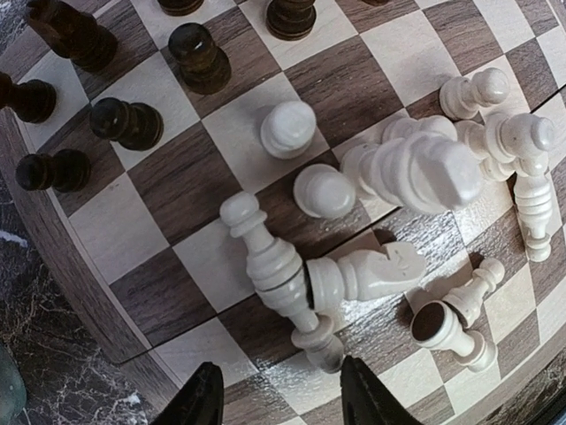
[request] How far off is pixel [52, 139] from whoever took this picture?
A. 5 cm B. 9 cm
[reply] B. 9 cm
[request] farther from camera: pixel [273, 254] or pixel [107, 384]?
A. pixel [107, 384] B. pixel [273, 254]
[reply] A. pixel [107, 384]
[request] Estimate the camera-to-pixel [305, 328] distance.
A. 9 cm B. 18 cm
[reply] A. 9 cm
